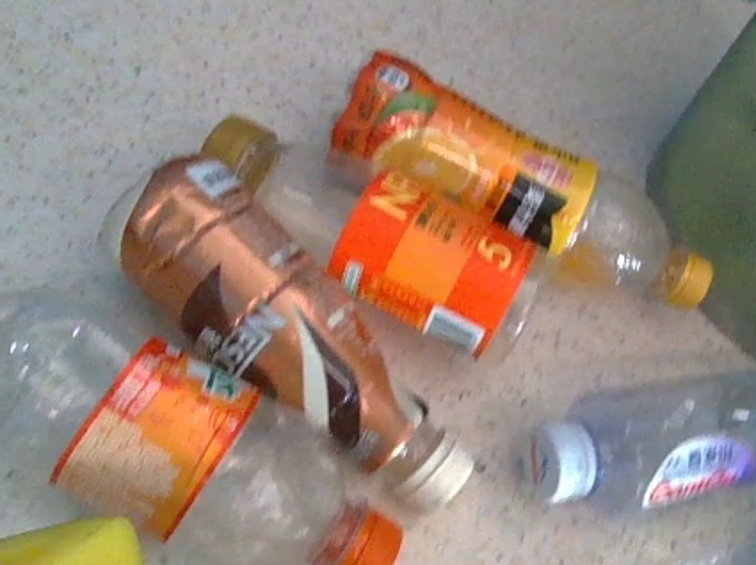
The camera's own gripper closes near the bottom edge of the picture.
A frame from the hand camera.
The left/right displacement of the brown Nescafe bottle at (264,313) relative to the tool tip is 78 millimetres left.
The left/right displacement of the orange-label bottle at (418,254) relative to the tool tip is 26 millimetres left.
For the fingertips to be even with the orange-label bottle at (418,254), the arm must advance 194 millimetres.
The approach-axis offset between the TCP and the brown Nescafe bottle at (264,313) is 150 millimetres.
